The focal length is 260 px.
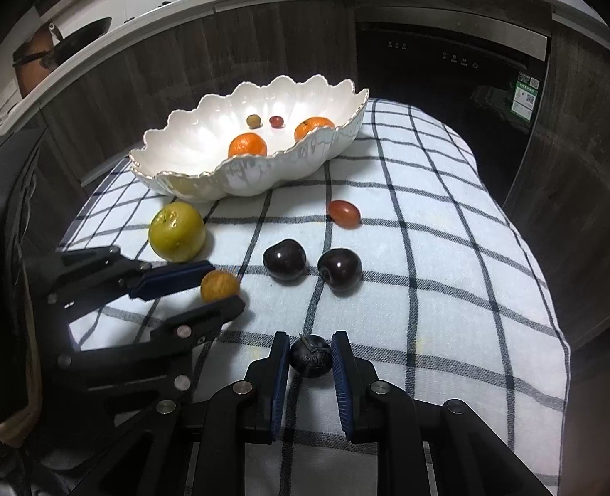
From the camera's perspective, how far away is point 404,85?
0.532 m

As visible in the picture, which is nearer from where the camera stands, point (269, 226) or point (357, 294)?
point (357, 294)

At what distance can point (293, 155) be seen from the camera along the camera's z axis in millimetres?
185

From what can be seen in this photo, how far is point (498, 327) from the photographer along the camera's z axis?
0.391 ft

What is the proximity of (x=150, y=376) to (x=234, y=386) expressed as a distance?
0.144 ft

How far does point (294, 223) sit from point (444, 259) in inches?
4.81

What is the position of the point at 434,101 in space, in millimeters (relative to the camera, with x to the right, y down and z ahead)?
(297, -350, 471)

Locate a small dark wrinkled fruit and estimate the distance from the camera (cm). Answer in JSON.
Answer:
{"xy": [310, 355], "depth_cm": 10.5}

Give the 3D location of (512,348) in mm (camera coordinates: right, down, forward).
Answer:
(124, 57, 106)

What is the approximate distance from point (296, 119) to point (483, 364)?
362mm

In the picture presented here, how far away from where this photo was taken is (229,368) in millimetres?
135

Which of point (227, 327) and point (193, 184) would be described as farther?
point (193, 184)

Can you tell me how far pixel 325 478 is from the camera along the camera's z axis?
0.087 metres

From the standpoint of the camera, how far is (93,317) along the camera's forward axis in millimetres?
167

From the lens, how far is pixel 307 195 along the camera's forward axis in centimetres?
23.5

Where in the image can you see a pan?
(53, 41)

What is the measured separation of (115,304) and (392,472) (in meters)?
0.231

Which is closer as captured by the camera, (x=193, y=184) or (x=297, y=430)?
(x=297, y=430)

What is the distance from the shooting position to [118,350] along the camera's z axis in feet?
0.266
